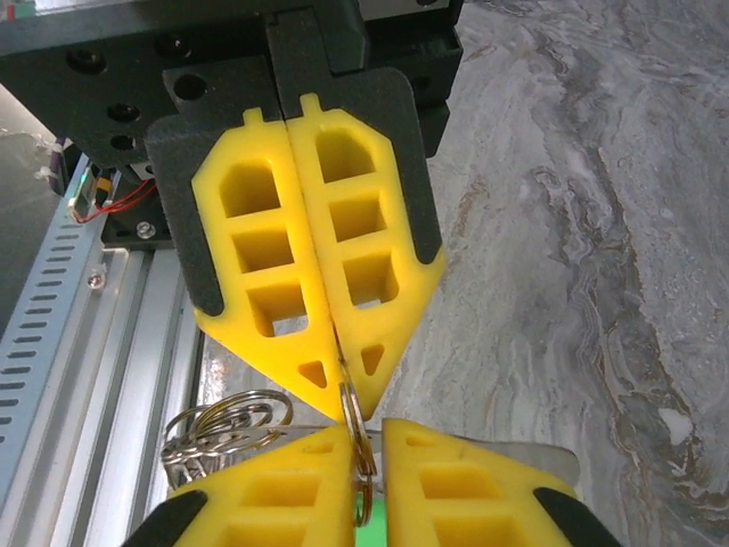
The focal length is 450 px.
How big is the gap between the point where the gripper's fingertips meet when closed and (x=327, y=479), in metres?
0.03

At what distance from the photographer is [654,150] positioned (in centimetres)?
40.4

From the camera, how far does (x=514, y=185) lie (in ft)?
1.24

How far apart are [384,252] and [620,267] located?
0.31m

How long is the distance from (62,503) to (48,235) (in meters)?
0.20

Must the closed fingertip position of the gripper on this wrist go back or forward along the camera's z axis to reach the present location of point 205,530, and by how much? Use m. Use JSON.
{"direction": "back", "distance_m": 0.037}

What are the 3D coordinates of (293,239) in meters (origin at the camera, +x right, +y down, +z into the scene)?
(-0.014, -0.007, 0.086)

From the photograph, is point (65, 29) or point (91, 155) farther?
point (91, 155)

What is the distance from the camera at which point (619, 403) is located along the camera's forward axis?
0.901 feet

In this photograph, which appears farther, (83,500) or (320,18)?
(83,500)

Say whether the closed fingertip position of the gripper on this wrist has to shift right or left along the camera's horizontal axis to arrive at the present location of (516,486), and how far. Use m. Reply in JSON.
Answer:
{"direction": "right", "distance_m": 0.021}

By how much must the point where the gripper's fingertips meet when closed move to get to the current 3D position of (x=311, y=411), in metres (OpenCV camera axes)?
(-0.034, 0.048, 0.177)

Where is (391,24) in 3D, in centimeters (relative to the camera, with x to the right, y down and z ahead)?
(0.6, -6.3, 11.1)

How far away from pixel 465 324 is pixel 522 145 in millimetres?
198

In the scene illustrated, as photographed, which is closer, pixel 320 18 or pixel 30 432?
pixel 320 18

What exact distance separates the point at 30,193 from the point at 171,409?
0.24 m

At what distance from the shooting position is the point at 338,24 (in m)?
0.09

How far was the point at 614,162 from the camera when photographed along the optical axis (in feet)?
1.30

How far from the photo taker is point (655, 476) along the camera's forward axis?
0.825ft

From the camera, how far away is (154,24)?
84 mm

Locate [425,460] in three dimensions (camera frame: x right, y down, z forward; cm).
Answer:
(1.0, 3.0, 7.2)

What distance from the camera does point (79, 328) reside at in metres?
0.30

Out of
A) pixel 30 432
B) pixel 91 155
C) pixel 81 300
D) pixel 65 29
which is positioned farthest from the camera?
pixel 81 300

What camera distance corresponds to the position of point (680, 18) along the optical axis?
53.7 centimetres

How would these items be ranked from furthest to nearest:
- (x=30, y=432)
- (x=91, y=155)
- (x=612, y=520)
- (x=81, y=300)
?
(x=81, y=300), (x=30, y=432), (x=612, y=520), (x=91, y=155)

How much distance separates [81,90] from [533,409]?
0.27 meters

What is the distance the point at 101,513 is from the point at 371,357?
23.6cm
